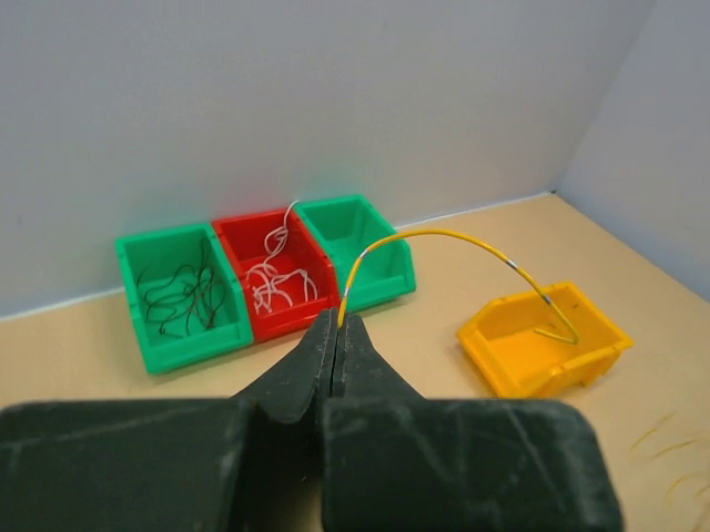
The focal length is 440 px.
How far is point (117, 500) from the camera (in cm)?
2.9
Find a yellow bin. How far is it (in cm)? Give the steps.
Pixel: (524, 362)
Edge pixels: (514, 296), (576, 384)
Span in the image = sqrt((576 - 514)^2 + (384 - 296)^2) = 108 px
Real span ≈ 13.2 cm
Distance from the camera = focal length * real span / span in the image = 440 * 13.2 / 108 = 53.8 cm
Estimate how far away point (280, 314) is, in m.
0.532
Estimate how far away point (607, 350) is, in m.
0.516
